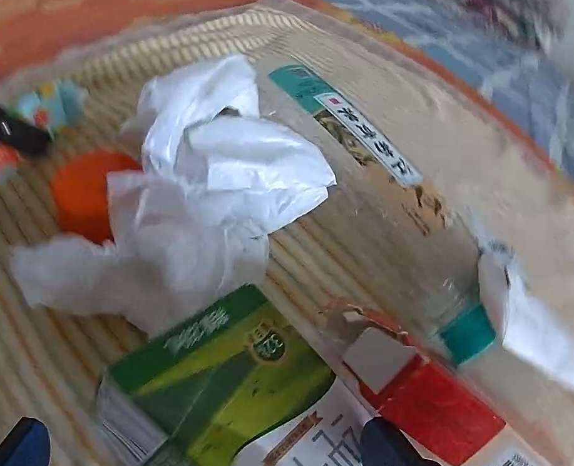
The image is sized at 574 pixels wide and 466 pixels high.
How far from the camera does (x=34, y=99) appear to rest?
7.89 inches

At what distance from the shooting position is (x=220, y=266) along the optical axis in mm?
134

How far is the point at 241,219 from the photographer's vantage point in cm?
14.5

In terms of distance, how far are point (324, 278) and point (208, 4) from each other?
16.52 inches

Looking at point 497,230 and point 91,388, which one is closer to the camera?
point 91,388

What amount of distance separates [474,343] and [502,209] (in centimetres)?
16.2

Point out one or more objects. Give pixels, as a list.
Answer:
- milk carton (245, 446)

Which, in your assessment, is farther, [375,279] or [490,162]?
[490,162]

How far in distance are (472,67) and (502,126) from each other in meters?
0.350

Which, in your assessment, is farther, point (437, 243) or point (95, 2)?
point (95, 2)

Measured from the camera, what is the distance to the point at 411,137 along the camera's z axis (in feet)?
0.958

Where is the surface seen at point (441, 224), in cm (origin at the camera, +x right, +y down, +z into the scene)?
(7.0, -0.6, 16.4)

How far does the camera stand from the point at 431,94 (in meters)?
0.357

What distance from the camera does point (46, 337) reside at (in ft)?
0.450

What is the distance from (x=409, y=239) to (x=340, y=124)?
64 mm

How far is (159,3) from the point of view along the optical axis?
1.387 feet

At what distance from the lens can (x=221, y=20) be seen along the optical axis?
34.8 cm

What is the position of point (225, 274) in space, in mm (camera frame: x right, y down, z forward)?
(-22, 15, 135)
